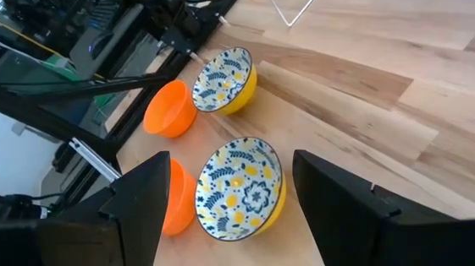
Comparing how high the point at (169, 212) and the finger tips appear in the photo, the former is lower.
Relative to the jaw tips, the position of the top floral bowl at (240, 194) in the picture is lower.
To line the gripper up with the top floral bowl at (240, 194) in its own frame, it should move 1.1in right and 6.6in down.
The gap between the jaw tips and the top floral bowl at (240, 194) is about 10.4in.
